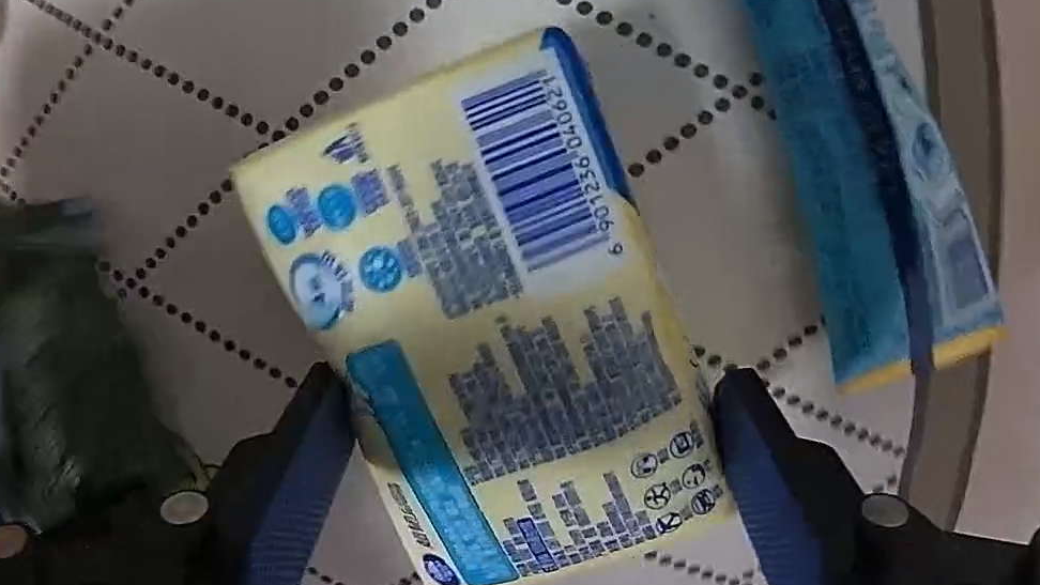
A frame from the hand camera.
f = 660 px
[request] Is it true that the long blue packet at 816,37 is anywhere but the left half of the image?
[reply] yes
[request] Is the long blue packet at 816,37 lost if only the left half of the frame is kept?
[reply] yes
